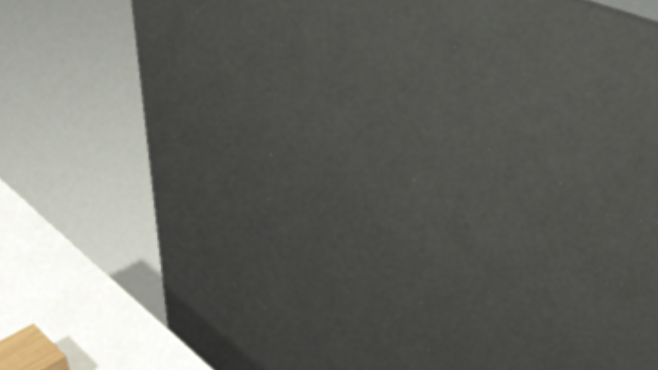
1. Looking at this photo, is the spot at pixel (560, 365) farther from the camera than the spot at pixel (43, 88)?
no
2. i need the depth for the spot at pixel (496, 335)
[meters]
0.648
3. From the camera's point of view, which is nearer: the spot at pixel (501, 227) or the spot at pixel (111, 115)?
spot at pixel (501, 227)
4. From the camera, how far is the spot at pixel (598, 311)? [meters]
0.549
